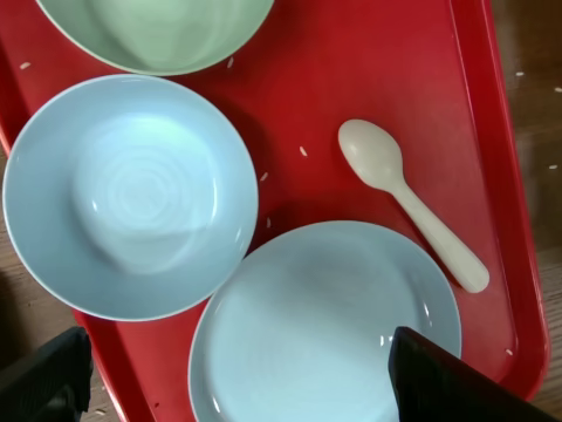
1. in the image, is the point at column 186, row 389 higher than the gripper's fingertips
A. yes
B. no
B. no
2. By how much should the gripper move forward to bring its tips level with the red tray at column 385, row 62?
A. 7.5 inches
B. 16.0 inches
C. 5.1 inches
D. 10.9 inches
A. 7.5 inches
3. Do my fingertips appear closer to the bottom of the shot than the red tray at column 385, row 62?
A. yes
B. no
A. yes
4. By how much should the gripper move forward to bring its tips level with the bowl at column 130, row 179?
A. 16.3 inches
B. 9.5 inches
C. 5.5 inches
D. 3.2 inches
C. 5.5 inches
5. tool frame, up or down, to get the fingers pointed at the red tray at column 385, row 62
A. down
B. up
B. up
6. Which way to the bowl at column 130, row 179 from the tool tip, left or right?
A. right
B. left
B. left
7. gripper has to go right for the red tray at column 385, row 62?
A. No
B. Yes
B. Yes
